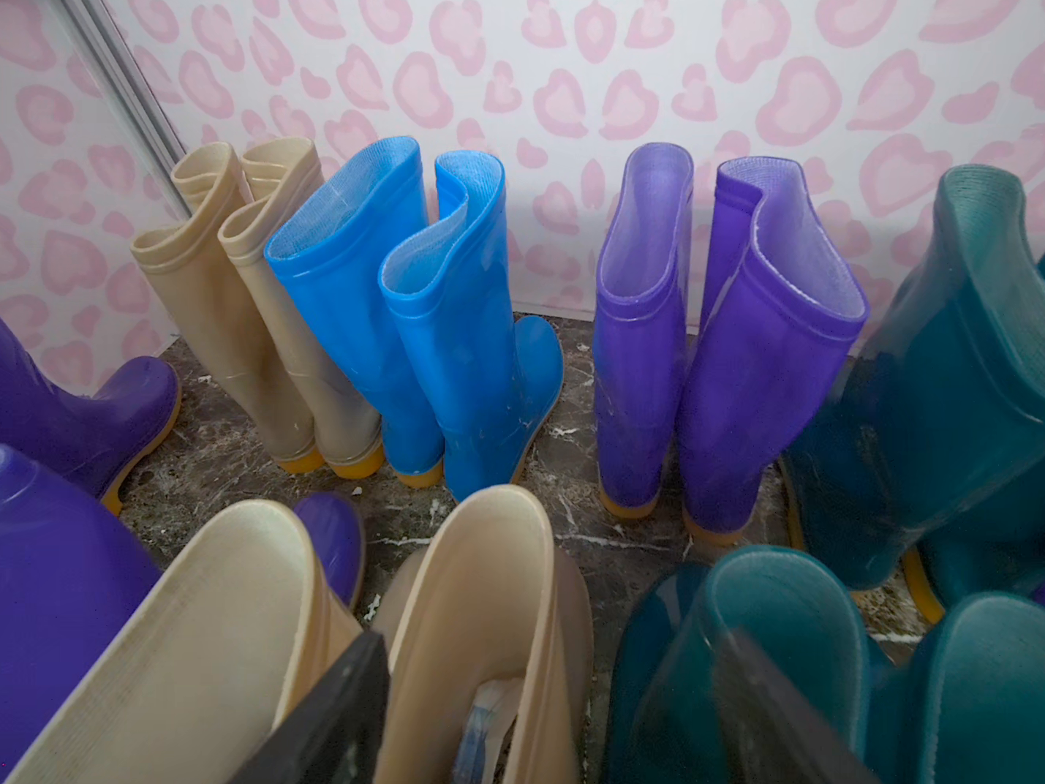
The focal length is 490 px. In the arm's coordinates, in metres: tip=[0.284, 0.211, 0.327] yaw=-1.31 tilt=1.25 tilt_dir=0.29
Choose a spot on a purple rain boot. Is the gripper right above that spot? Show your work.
Purple rain boot: pixel (641, 276)
Where the gripper would land: (571, 757)
Gap right in the image ≈ 0.045 m
Gap up in the image ≈ 0.186 m
Image right, in the arm's axes = (cos(yaw), sin(yaw)) = (cos(-1.31), sin(-1.31)) = (0.258, -0.966)
Image up, in the arm's axes = (-sin(yaw), cos(yaw)) = (0.966, 0.258)
Move = gap right × image right + gap up × image up = 0.045 × (0.258, -0.966) + 0.186 × (0.966, 0.258) = (0.191, 0.005) m
Target = tip + move = (0.284, 0.211) + (0.191, 0.005) = (0.475, 0.216) m
Length of the move = √(0.191² + 0.005²) = 0.191 m
Lined up (within 0.02 m)? 0.191 ≥ 0.02, so no
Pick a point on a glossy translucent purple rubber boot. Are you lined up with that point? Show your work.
Glossy translucent purple rubber boot: pixel (782, 297)
Where the gripper would land: (571, 757)
Gap right in the image ≈ 0.114 m
Gap up in the image ≈ 0.172 m
Image right, in the arm's axes = (cos(yaw), sin(yaw)) = (cos(-1.31), sin(-1.31)) = (0.258, -0.966)
Image up, in the arm's axes = (-sin(yaw), cos(yaw)) = (0.966, 0.258)
Move = gap right × image right + gap up × image up = 0.114 × (0.258, -0.966) + 0.172 × (0.966, 0.258) = (0.196, -0.066) m
Target = tip + move = (0.284, 0.211) + (0.196, -0.066) = (0.480, 0.145) m
Length of the move = √(0.196² + (-0.066)²) = 0.207 m
Lined up (within 0.02 m)? 0.207 ≥ 0.02, so no
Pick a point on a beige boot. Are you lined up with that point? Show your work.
Beige boot: pixel (281, 166)
Where the gripper would land: (571, 757)
Gap right in the image ≈ -0.214 m
Gap up in the image ≈ 0.349 m
Image right, in the arm's axes = (cos(yaw), sin(yaw)) = (cos(-1.31), sin(-1.31)) = (0.258, -0.966)
Image up, in the arm's axes = (-sin(yaw), cos(yaw)) = (0.966, 0.258)
Move = gap right × image right + gap up × image up = -0.214 × (0.258, -0.966) + 0.349 × (0.966, 0.258) = (0.282, 0.297) m
Target = tip + move = (0.284, 0.211) + (0.282, 0.297) = (0.566, 0.508) m
Length of the move = √(0.282² + 0.297²) = 0.410 m
Lined up (within 0.02 m)? 0.410 ≥ 0.02, so no
